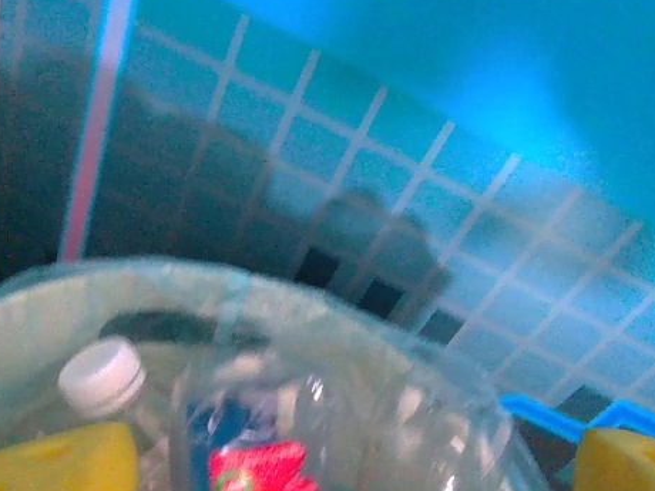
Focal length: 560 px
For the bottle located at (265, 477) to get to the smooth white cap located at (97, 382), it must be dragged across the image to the left.
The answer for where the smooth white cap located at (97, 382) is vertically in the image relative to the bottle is up.
